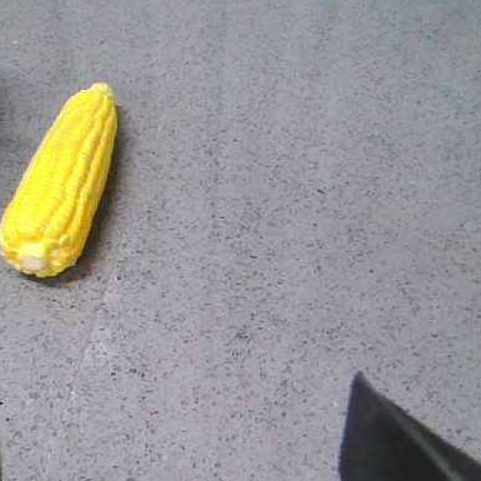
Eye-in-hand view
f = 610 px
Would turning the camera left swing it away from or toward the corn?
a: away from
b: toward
b
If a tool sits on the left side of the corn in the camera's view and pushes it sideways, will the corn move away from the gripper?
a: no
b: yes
a
